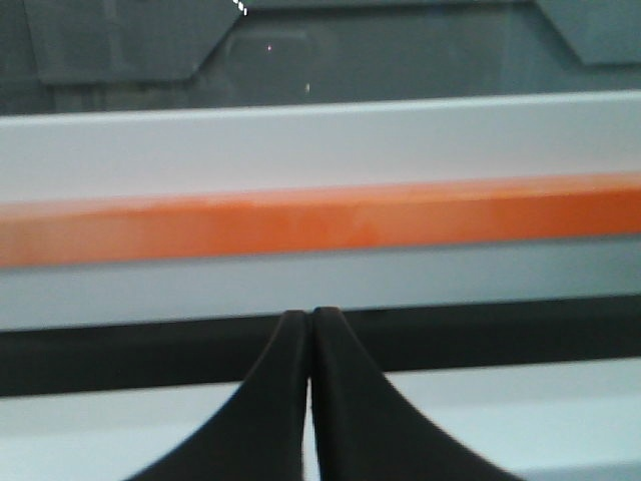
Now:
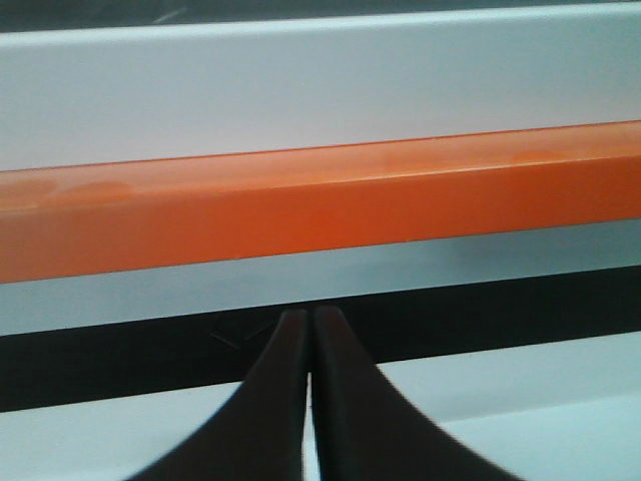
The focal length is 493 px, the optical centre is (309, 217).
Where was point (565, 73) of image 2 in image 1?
[547, 133]
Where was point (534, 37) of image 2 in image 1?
[522, 108]
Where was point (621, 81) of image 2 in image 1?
[590, 140]
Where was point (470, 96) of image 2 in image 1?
[481, 146]
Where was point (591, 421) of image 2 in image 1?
[596, 413]
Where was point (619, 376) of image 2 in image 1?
[622, 385]
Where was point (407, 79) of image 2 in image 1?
[437, 132]
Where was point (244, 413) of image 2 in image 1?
on the gripper
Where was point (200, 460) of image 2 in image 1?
on the gripper
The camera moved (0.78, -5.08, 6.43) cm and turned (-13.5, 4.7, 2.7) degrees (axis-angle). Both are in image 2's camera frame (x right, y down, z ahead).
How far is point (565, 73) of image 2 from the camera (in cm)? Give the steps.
Same point in image 1: (547, 133)
Lens distortion: small
Corrected for the turn = (547, 133) rotated by (13.5, -4.7, -2.7) degrees = (507, 1)
Disparity in y = 1 − 73 = -72 px
Pixels from centre = 1 − 217 = -216 px
Depth = (focal length × move down − pixels from centre × move ahead) ÷ disparity = (493 × (-5.08) − (-216) × 6.43) ÷ (-72) = (-2504.44 − (-1388.88)) ÷ (-72) = -1115.56 ÷ (-72) = 15.5 cm
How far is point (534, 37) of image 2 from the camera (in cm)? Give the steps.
Same point in image 1: (522, 108)
Lens distortion: small
Corrected for the turn = (522, 108) rotated by (13.5, -4.7, -2.7) degrees = (483, -27)
Disparity in y = -27 − 37 = -64 px
Pixels from centre = -27 − 217 = -244 px
Depth = (focal length × move down − pixels from centre × move ahead) ÷ disparity = (493 × (-5.08) − (-244) × 6.43) ÷ (-64) = (-2504.44 − (-1568.92)) ÷ (-64) = -935.52 ÷ (-64) = 14.6 cm
